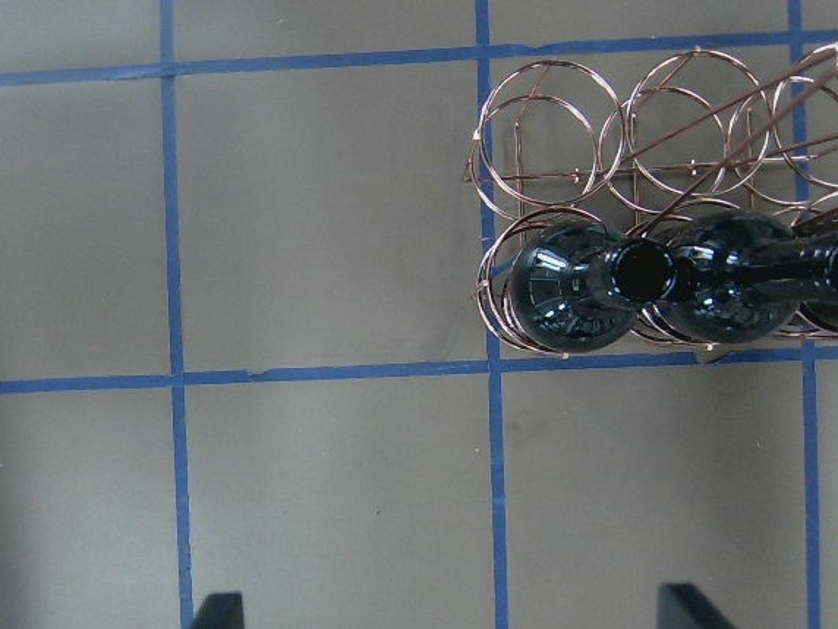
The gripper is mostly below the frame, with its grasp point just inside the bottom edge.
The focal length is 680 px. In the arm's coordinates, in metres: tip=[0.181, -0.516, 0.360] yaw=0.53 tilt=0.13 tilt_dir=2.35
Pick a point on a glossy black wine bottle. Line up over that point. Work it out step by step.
Glossy black wine bottle: at (563, 285)
Spot straight below the gripper: (430, 444)
Error right in the image ≈ 0.066 m
Error up in the image ≈ 0.097 m
Image right, in the arm's axes = (cos(yaw), sin(yaw)) = (cos(0.53), sin(0.53)) = (0.863, 0.506)
Image up, in the arm's axes = (-sin(yaw), cos(yaw)) = (-0.506, 0.863)
Move = error right * image right + error up * image up = 0.066 * (0.863, 0.506) + 0.097 * (-0.506, 0.863) = (0.008, 0.117) m
New position = tip + move = (0.181, -0.516) + (0.008, 0.117) = (0.189, -0.399) m
Distance to move = sqrt(0.008^2 + 0.117^2) = 0.117 m
Lined up already (within 0.02 m)? 0.117 >= 0.02, so no
